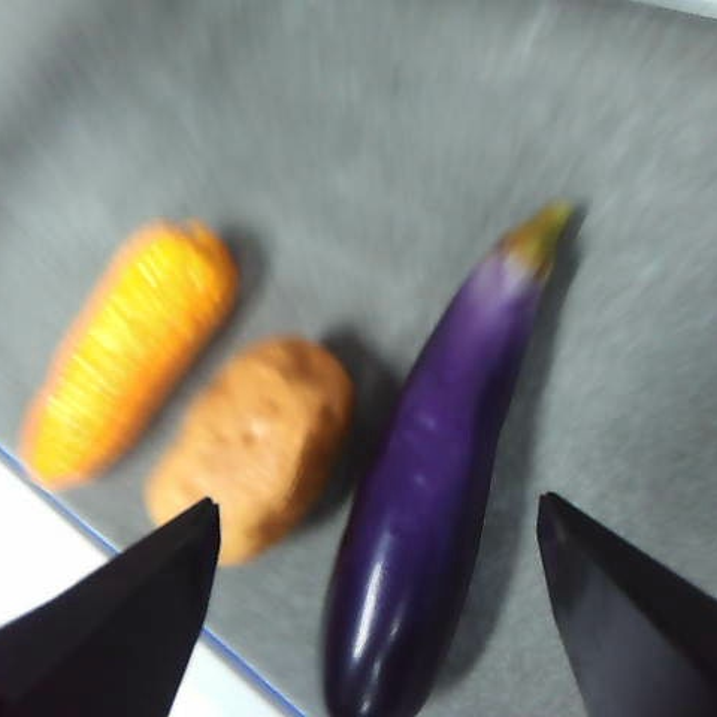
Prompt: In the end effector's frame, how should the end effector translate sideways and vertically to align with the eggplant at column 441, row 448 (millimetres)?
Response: right by 21 / down by 39

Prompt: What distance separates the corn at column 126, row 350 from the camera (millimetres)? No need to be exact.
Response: 289

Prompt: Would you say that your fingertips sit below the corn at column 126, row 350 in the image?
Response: yes

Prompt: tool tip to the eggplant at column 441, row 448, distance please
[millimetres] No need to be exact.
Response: 106

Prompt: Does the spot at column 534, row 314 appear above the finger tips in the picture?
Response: yes

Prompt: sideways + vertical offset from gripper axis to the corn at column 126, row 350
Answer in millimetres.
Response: left by 108 / down by 30

